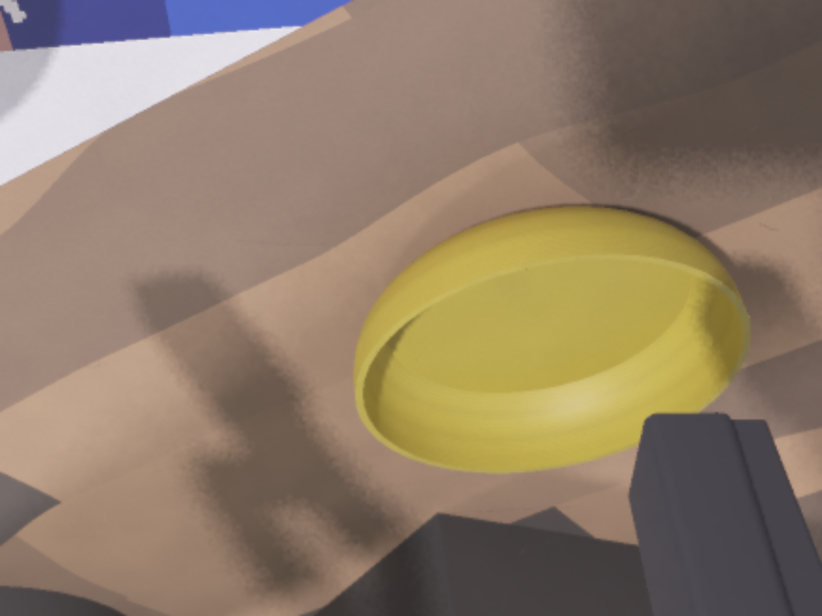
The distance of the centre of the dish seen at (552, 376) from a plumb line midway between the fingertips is 9.9 centimeters.
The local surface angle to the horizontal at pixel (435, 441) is 83°.
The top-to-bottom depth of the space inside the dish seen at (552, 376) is 1.5 centimeters.
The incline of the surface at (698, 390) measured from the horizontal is 86°.
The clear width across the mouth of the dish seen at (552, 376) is 7.0 centimeters.
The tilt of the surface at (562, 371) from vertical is 90°.
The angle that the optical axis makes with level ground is 35°.
